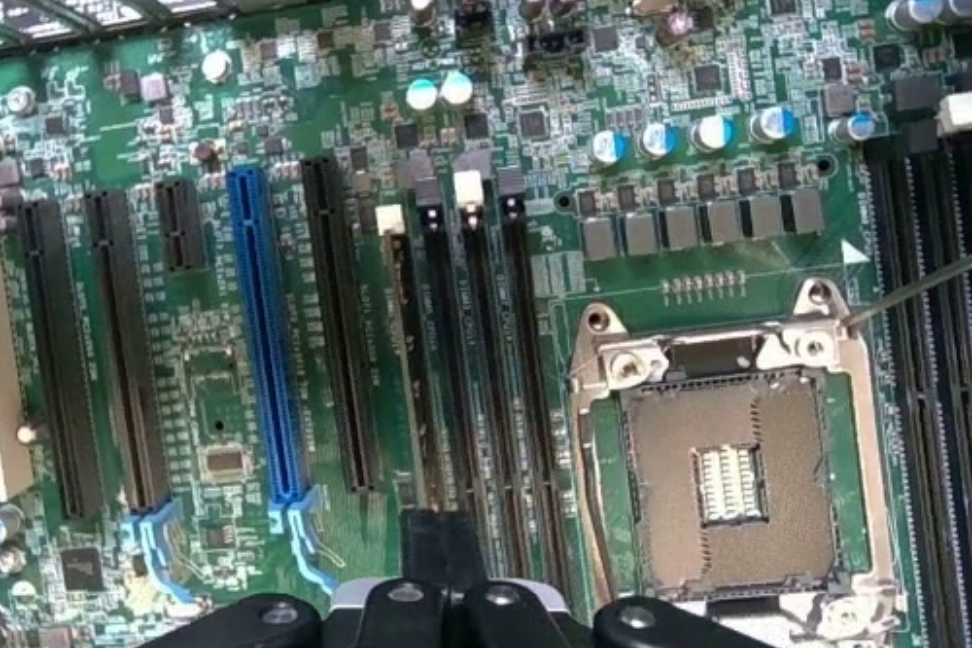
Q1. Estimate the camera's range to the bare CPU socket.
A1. 20.1 cm, roughly.

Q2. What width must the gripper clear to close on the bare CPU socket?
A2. The bare CPU socket: about 4.8 cm.

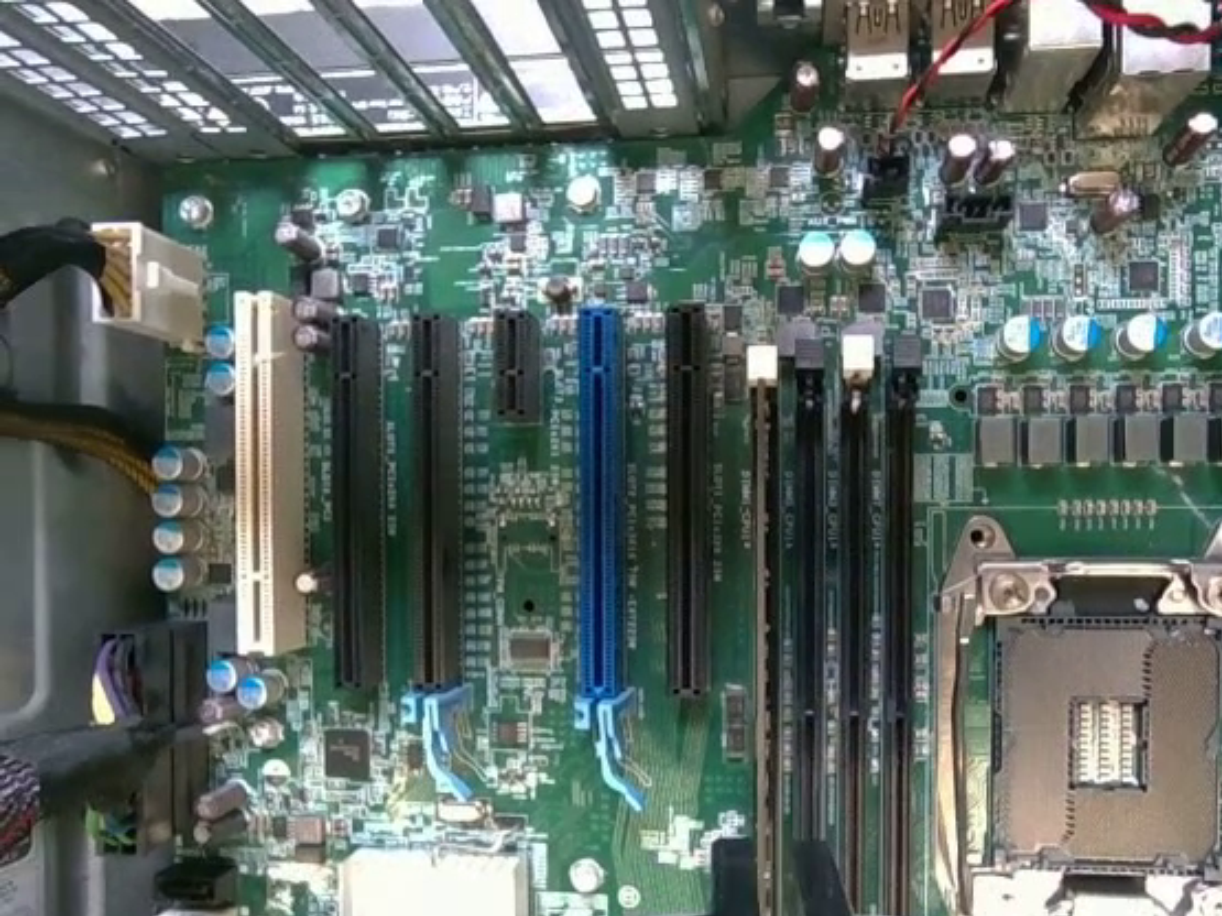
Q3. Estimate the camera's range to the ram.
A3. 19.0 cm, roughly.

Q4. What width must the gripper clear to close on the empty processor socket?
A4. The empty processor socket: about 4.7 cm.

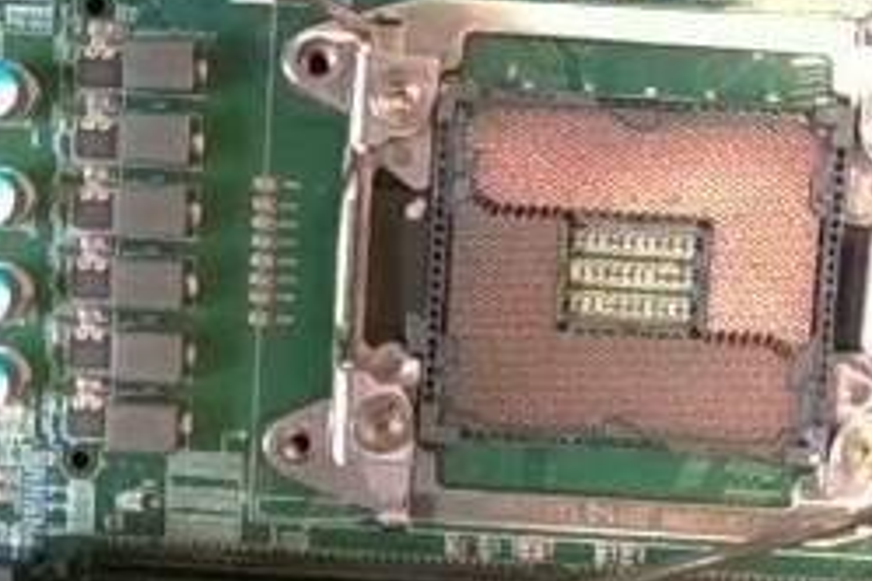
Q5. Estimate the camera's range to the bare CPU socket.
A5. 20.1 cm, roughly.

